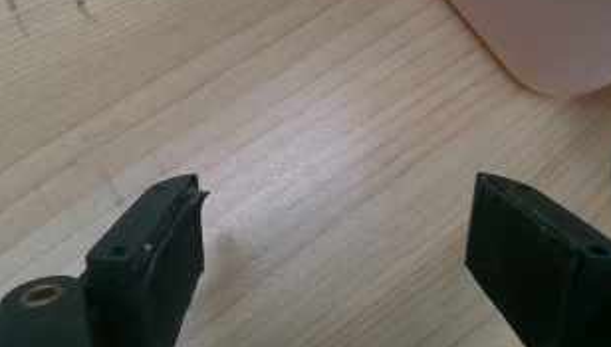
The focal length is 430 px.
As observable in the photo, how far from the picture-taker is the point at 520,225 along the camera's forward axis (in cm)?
8.0

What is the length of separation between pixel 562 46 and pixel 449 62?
0.116ft

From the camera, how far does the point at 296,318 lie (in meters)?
0.127

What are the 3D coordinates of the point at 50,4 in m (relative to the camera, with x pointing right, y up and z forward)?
(-0.091, 0.060, 0.151)

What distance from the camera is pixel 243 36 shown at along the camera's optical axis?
15.3 cm

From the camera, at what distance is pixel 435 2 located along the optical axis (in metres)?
0.164

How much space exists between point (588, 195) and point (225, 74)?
0.129 metres

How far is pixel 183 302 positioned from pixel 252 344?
0.049m

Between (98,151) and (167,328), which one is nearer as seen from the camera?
(167,328)

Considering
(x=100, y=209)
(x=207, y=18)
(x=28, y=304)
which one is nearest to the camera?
(x=28, y=304)

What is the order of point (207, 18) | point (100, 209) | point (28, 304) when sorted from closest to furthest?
1. point (28, 304)
2. point (100, 209)
3. point (207, 18)

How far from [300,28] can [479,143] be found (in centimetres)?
7.4

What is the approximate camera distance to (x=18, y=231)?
0.127m

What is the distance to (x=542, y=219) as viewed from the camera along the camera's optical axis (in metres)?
0.077

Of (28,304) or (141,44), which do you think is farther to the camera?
(141,44)

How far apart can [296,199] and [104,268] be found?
79 mm

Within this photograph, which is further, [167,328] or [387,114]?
[387,114]

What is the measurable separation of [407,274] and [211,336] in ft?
0.202

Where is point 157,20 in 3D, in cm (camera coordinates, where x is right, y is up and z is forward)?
(-5.3, 5.4, 15.2)

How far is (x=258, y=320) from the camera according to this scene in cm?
12.6

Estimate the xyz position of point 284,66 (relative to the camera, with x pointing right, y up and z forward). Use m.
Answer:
(-0.007, 0.037, 0.151)

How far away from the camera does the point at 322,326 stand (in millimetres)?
127

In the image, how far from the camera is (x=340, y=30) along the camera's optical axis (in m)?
0.157
